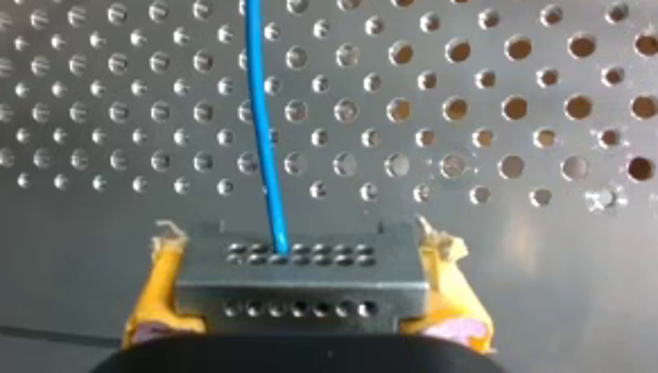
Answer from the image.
sensor-to-dark grey connector at (297, 283) distance:
11.1 cm
pixel (73, 87) z-depth:
30.2 cm
pixel (437, 46) vs pixel (177, 281) farther:
pixel (437, 46)
foreground pick, pixel (611, 35) vs pixel (204, 100):
pixel (611, 35)
pixel (73, 87) → the dark grey connector at (297, 283) length:
22.8 cm
pixel (204, 118) distance from lens:
28.7 cm
measured depth of pixel (89, 347):
30.3 cm
